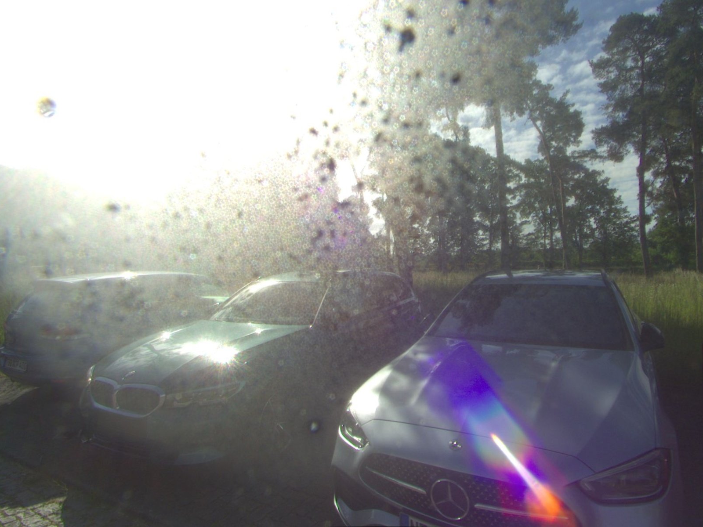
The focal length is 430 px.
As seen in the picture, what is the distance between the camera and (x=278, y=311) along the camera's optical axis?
5759mm

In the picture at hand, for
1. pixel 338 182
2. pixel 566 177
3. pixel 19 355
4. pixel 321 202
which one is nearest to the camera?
pixel 19 355

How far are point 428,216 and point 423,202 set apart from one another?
1.44 ft

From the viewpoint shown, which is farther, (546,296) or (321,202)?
(321,202)

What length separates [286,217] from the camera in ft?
84.0

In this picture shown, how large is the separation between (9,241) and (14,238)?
5.09ft

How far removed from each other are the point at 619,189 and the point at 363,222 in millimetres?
46408

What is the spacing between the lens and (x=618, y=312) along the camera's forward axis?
9.93 feet

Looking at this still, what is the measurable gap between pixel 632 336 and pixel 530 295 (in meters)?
0.77

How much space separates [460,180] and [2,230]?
79.0 meters

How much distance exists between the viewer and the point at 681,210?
4001cm

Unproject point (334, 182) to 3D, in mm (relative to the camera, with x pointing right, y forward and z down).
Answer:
(-895, 23908, -4301)

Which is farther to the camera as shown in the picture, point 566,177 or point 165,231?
point 566,177

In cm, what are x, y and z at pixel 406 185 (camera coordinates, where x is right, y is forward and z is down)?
(125, 972, -170)

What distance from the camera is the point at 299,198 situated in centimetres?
2353

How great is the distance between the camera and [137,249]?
60064 mm

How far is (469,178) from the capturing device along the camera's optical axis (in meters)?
12.1

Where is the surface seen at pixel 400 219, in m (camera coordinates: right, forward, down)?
(1.37, 11.84, -1.15)

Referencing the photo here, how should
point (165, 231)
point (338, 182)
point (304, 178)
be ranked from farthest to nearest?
1. point (165, 231)
2. point (338, 182)
3. point (304, 178)

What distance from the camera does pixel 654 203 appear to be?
44.3 metres

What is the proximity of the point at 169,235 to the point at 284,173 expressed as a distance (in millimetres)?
28619

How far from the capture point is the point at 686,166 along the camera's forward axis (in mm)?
43531

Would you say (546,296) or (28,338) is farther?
(28,338)
